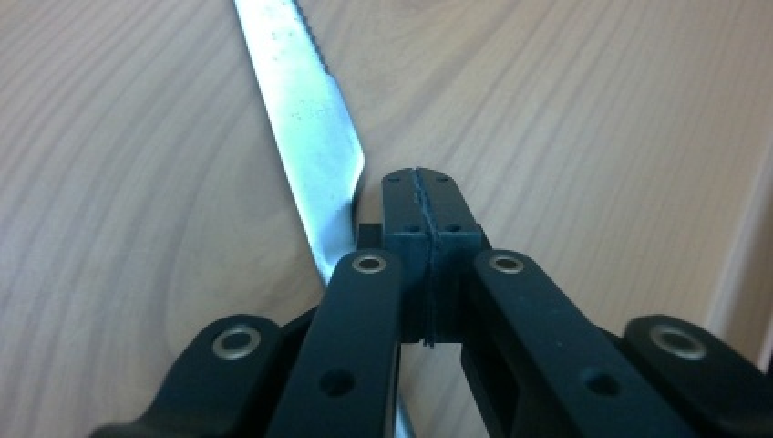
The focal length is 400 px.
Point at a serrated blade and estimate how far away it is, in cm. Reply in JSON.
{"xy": [318, 143], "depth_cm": 11.0}
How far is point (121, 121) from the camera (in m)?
0.10
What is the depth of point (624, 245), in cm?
12.7
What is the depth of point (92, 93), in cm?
10.1
